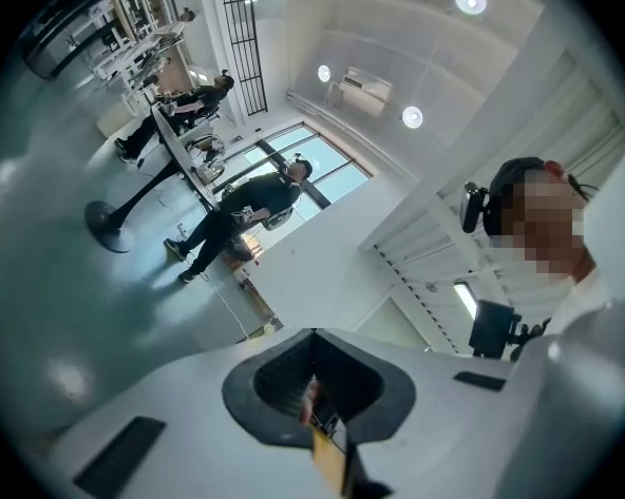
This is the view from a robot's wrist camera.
At what distance from the camera does the point at (429,213) appear (metres)? A rough figure will do.
Answer:
1.8m
Is the point at (365,329) in excess of 4m from the lens?
Answer:
no
I need the depth offset of the point at (290,265) relative to the point at (168,245), please. I need it in metres. A rough figure will do.
Answer:
1.9m
For this image, determine the depth of the point at (348,159). I need it in metres. A rough figure will do.
Answer:
4.7m
